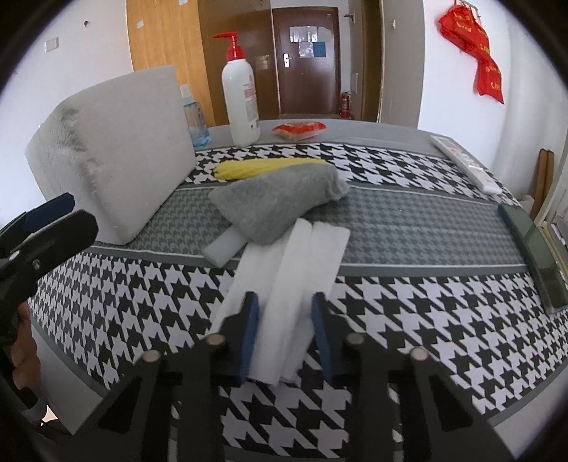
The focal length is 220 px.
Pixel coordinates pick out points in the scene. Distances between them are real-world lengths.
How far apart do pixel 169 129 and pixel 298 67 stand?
3.637 meters

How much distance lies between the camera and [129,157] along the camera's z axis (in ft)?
0.528

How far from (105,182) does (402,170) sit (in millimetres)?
333

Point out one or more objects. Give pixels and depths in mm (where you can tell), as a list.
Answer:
- folded white foam sheet (302, 256): 143 mm
- small blue bottle (195, 124): 328 mm
- dark phone (533, 245)
- yellow cloth (263, 169)
- houndstooth tablecloth (408, 338): 107 mm
- white power strip (465, 164)

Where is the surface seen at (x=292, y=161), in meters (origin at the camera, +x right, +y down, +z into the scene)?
(0.009, -0.089, 0.231)

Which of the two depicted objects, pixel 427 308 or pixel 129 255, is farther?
pixel 129 255

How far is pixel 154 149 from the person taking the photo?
195 millimetres

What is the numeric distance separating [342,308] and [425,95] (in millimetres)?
1321

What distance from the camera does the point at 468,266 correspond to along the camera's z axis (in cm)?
13.4

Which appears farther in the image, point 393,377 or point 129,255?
point 129,255

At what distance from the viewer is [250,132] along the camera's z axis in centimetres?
31.1

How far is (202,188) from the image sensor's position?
0.797 feet

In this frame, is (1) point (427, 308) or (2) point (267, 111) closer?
(1) point (427, 308)

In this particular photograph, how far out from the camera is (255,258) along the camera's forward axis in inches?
6.13

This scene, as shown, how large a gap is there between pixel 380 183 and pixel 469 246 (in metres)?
0.121

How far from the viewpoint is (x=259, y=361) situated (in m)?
0.101

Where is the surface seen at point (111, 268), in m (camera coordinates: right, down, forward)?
(-0.170, 0.026, 0.163)

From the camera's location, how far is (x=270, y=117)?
2.669 metres
